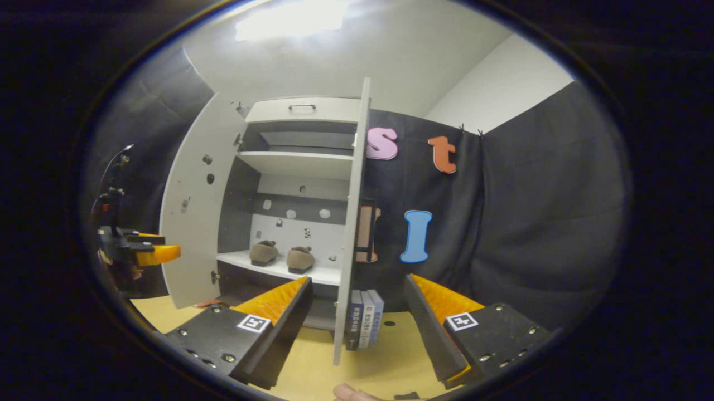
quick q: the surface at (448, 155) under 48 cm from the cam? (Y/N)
N
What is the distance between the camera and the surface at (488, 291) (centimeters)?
About 68.4 cm
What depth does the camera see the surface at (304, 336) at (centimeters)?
About 47.5 cm
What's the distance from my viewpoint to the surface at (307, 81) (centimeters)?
About 149.6 cm
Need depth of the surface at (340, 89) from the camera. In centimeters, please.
About 169.5 cm
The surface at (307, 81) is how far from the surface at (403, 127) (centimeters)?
About 144.8 cm
